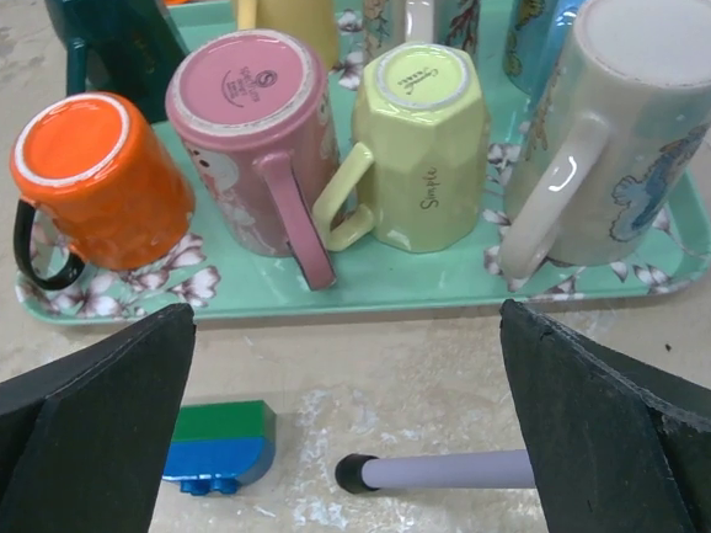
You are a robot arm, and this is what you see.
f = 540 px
> If the tray at [239, 284] were picked up and set down at the orange mug at [97, 175], which way would it have moved across the image: left or right?
left
> Is the orange mug at [97, 175] more than 130 mm in width?
no
> Getting the pink cup to the dark green mug at [115, 27] means moving it which way on screen, right or left?
left
